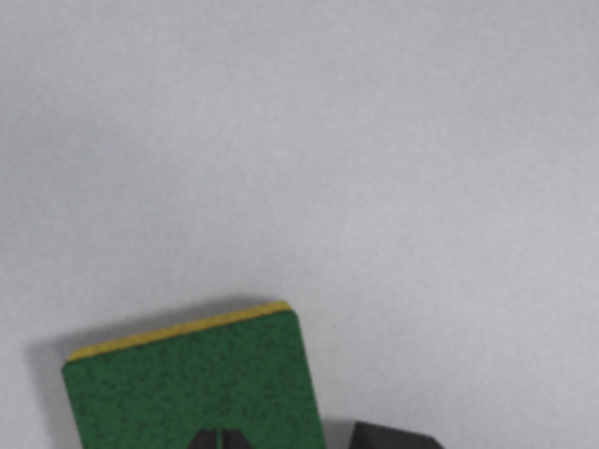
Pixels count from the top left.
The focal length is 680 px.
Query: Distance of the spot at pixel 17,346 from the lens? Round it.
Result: Roughly 0.29 metres.
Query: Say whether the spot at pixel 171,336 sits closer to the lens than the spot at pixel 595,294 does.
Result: Yep.
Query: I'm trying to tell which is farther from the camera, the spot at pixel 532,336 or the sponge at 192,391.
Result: The spot at pixel 532,336.
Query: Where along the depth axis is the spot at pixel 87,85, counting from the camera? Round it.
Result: Roughly 0.29 metres.
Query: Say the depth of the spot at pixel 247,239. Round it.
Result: Roughly 0.31 metres.
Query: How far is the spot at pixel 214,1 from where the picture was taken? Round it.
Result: Roughly 0.30 metres.
